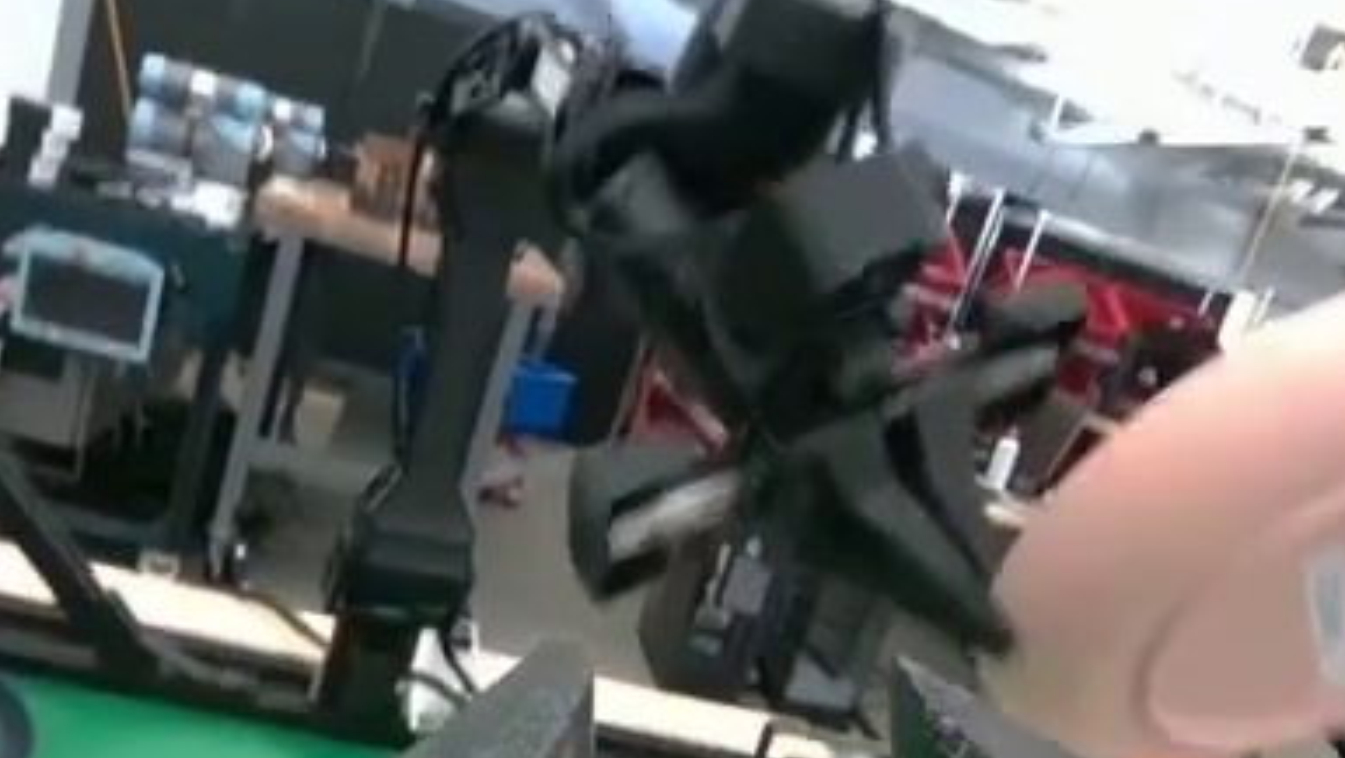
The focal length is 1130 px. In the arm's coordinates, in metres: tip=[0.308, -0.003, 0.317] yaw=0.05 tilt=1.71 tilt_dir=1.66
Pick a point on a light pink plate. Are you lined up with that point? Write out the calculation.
Light pink plate: pixel (1336, 515)
Spot straight below the gripper: below the picture
Offset right in the picture ≈ 0.173 m
Offset up in the picture ≈ 0.176 m
Picture right, in the arm's axes = (cos(yaw), sin(yaw)) = (cos(0.05), sin(0.05)) = (0.999, 0.050)
Picture up, in the arm's axes = (-sin(yaw), cos(yaw)) = (-0.050, 0.999)
Move = offset right × picture right + offset up × picture up = 0.173 × (0.999, 0.050) + 0.176 × (-0.050, 0.999) = (0.164, 0.184) m
New position = tip + move = (0.308, -0.003) + (0.164, 0.184) = (0.472, 0.181) m
Length of the move = √(0.164² + 0.184²) = 0.246 m
Lined up (within 0.02 m)? 0.246 ≥ 0.02, so no
